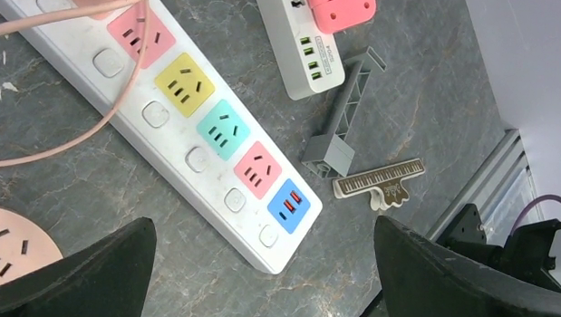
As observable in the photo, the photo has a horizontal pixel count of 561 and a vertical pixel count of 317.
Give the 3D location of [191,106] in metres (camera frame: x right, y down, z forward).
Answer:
(-0.062, -0.036, 0.273)

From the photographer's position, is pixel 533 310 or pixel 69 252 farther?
pixel 69 252

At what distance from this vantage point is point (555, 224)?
0.397 metres

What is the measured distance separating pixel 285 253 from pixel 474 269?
229 mm

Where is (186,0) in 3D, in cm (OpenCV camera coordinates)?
(-7.4, -12.4, 31.0)

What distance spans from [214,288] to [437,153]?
350 mm

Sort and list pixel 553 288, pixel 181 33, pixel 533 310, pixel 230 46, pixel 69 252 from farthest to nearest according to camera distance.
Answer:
1. pixel 553 288
2. pixel 230 46
3. pixel 181 33
4. pixel 69 252
5. pixel 533 310

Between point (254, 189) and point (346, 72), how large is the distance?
0.594 feet

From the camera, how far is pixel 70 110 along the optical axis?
0.826ft

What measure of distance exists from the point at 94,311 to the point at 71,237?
6.94 inches

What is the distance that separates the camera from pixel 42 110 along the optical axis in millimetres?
242

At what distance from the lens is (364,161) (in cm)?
42.7

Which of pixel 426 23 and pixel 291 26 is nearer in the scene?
pixel 291 26

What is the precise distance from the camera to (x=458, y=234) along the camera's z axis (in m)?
0.518

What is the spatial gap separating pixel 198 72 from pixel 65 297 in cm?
21.6

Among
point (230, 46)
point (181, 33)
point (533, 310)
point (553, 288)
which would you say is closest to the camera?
point (533, 310)

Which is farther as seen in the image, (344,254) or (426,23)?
(426,23)

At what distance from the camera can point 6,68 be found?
0.232m

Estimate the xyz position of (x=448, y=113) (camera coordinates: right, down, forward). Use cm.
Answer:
(22.6, -6.0, 54.0)

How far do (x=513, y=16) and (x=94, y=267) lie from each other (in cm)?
67.1

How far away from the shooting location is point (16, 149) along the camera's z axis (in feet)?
0.761

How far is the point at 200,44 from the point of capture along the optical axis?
1.032 ft

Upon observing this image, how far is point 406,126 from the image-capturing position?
479mm
